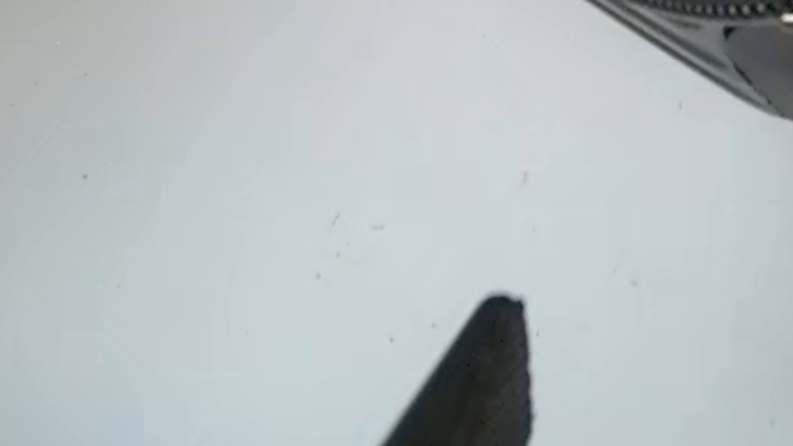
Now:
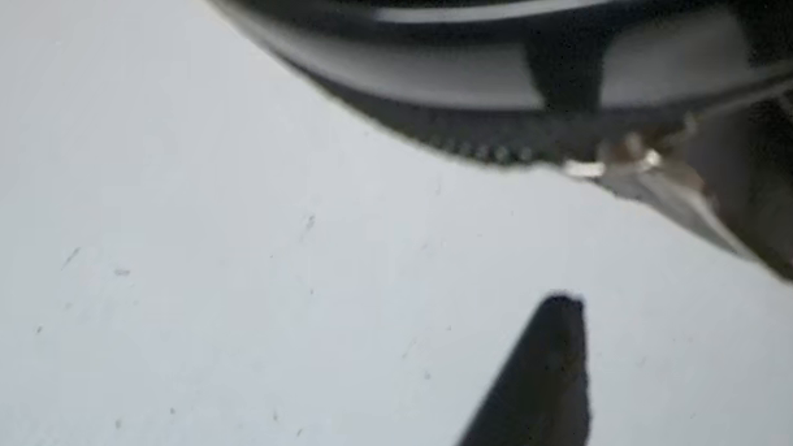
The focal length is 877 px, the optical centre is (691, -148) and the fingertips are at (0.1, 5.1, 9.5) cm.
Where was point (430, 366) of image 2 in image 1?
[635, 275]
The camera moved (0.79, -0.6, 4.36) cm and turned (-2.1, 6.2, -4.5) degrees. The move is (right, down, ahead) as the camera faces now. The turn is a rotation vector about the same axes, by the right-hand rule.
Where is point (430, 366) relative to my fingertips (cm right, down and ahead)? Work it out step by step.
In image 1: (635, 275)
Lens distortion: small
With the camera's turn undone = (635, 275) rotated by (2.1, -6.2, 4.5) degrees = (509, 233)
Parallax in y = 233 − 366 = -133 px
Pixels from centre = 233 − (-148) = 381 px
Depth = (focal length × move down − pixels from centre × move ahead) ÷ parallax = (877 × (-0.6) − 381 × 4.36) ÷ (-133) = (-526.2 − 1661.16) ÷ (-133) = -2187.36 ÷ (-133) = 16.4 cm
Right of the camera ≈ -4.9 cm
Down from the camera ≈ 8.9 cm
Offset = (right, down, depth) − fingertips = (-4.9, 8.9, 16.4) − (0.1, 5.1, 9.5) = (-5.0, 3.8, 6.9) cm
Would closing now pinch that exact spot? no
